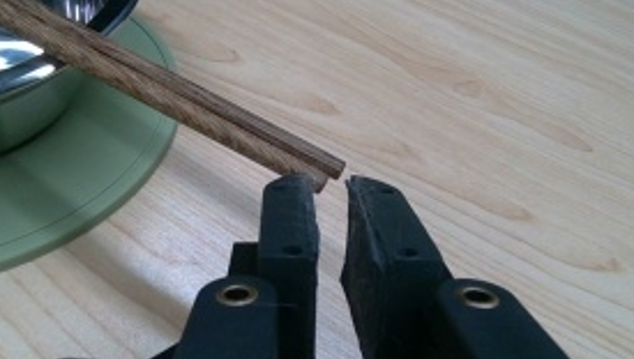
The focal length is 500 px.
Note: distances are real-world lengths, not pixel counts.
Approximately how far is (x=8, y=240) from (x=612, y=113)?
0.839 feet

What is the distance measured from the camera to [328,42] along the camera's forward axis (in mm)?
241

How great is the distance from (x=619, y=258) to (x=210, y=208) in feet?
0.478

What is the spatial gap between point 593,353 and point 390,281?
0.373ft

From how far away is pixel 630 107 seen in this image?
0.252m

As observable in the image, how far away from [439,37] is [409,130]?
3.00 inches

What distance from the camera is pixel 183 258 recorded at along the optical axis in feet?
0.489

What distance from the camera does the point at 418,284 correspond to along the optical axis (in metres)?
0.077

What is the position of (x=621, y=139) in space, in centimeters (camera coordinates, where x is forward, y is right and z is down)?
(23.3, 13.6, -1.8)

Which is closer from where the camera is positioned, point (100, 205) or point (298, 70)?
point (100, 205)

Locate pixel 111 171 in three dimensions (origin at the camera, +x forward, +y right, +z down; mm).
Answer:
(161, -67, -3)

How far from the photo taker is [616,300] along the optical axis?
171mm

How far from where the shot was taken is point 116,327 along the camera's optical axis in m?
0.131

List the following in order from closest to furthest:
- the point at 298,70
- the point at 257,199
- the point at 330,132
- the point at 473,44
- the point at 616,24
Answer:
the point at 257,199 < the point at 330,132 < the point at 298,70 < the point at 473,44 < the point at 616,24

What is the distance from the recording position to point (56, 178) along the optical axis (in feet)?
0.506

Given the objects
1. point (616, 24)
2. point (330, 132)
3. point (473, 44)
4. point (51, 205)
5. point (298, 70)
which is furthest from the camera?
point (616, 24)

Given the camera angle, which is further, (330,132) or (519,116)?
(519,116)

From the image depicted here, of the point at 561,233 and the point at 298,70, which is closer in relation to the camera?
the point at 561,233

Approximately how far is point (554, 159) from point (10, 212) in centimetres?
20.4

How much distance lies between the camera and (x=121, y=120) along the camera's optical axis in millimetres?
176

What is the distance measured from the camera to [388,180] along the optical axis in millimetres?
189

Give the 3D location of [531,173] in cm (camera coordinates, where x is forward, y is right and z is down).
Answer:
(20.6, 8.6, -0.2)

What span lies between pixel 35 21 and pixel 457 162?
0.154 m
